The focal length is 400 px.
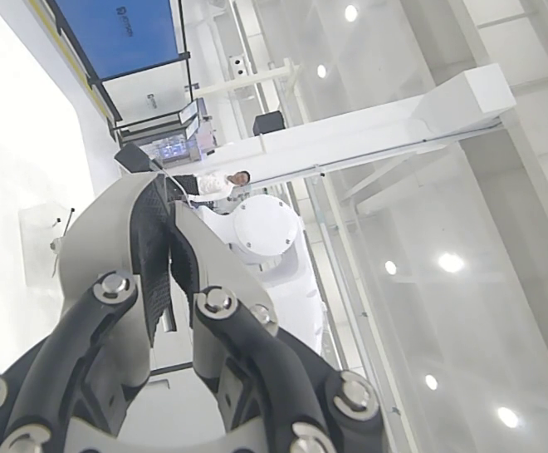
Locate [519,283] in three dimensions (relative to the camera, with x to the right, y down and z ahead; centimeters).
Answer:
(178.7, 41.3, 350.5)

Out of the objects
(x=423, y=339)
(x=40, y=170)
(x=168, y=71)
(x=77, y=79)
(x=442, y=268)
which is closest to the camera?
(x=40, y=170)

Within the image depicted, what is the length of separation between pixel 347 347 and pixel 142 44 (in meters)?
4.667

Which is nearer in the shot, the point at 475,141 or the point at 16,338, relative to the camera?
the point at 16,338

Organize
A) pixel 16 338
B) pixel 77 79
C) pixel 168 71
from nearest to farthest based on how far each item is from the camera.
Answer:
pixel 16 338, pixel 77 79, pixel 168 71

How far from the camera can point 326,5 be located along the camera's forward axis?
180.29 inches

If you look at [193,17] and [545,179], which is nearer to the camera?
[545,179]

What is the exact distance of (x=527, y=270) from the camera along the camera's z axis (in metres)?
3.440

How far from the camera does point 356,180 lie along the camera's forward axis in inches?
201.96

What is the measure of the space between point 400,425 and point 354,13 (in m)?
4.680

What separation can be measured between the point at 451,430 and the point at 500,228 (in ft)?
7.424

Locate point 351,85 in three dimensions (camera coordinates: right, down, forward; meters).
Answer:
(0.836, -1.619, 4.584)

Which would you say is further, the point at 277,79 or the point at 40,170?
the point at 277,79

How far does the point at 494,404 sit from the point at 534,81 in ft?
8.814

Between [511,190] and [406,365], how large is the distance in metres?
2.481

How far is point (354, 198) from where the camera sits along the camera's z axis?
5.320 metres

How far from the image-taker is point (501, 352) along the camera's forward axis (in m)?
3.772

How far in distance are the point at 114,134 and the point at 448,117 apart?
3070mm

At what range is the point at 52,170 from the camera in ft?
1.655

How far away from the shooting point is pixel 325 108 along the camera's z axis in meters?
5.226

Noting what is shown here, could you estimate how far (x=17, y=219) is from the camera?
14.42 inches

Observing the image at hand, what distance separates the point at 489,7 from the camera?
305.4 cm

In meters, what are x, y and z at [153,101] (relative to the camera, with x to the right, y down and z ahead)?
(-1.281, -1.352, 3.808)
